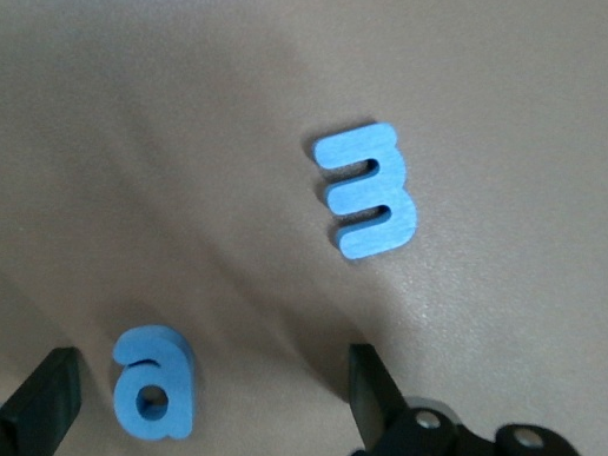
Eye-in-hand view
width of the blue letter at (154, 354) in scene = 0.9 inches
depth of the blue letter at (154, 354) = 5.3 inches
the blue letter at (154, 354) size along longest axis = 1.4 inches
